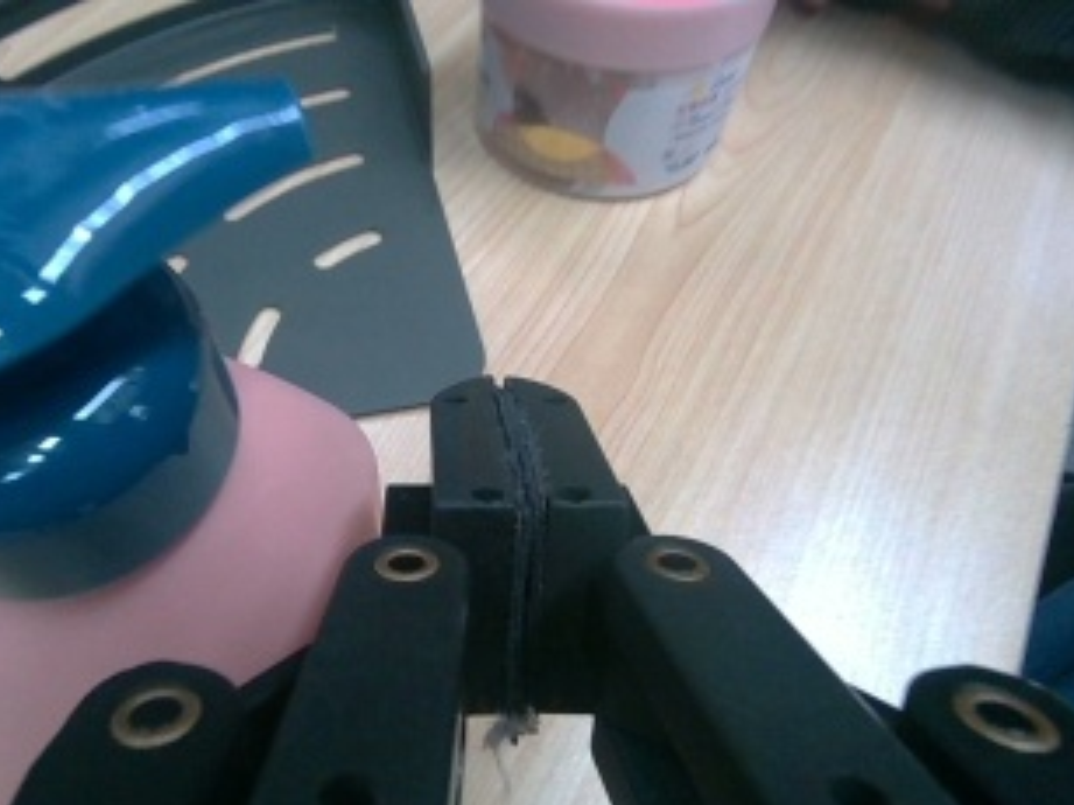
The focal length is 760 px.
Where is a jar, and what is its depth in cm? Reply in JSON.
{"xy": [613, 89], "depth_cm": 23.2}
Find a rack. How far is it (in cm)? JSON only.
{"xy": [351, 225], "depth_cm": 26.1}
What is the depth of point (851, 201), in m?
0.27
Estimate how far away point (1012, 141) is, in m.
0.29
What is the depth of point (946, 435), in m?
0.22
